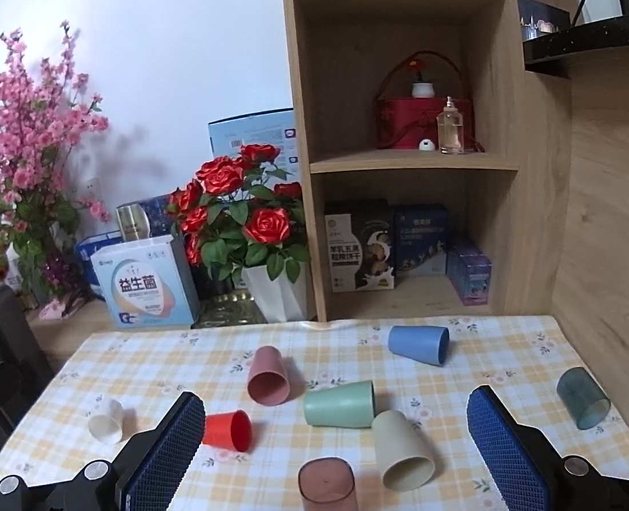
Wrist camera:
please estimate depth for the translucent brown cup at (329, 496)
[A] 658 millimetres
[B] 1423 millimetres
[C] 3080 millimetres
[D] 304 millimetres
[D] 304 millimetres
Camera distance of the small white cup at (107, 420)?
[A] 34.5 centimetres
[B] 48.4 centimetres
[B] 48.4 centimetres
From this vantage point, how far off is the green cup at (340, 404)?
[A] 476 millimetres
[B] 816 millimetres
[A] 476 millimetres
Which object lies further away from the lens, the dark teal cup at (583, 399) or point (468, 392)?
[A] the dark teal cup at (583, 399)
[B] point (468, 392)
[B] point (468, 392)
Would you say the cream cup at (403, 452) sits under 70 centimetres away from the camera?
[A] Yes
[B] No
[A] Yes
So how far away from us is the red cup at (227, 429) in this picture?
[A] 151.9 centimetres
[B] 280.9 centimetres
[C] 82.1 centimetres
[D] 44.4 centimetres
[D] 44.4 centimetres
